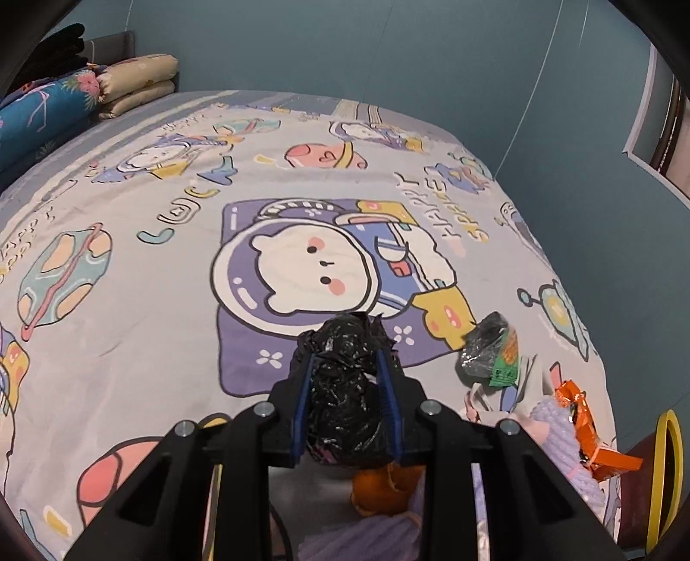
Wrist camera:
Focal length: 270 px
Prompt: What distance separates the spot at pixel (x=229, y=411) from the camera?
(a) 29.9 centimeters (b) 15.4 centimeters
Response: b

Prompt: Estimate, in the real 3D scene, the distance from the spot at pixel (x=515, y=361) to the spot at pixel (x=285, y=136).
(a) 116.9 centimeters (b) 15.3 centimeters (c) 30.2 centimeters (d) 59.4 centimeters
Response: d

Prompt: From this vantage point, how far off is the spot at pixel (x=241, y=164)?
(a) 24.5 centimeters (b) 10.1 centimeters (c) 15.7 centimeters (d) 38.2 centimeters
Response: d

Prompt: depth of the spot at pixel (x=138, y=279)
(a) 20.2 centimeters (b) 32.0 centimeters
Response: a

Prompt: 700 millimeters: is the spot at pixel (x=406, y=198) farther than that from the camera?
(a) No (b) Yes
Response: a

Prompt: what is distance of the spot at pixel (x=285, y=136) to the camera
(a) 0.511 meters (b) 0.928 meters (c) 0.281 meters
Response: a

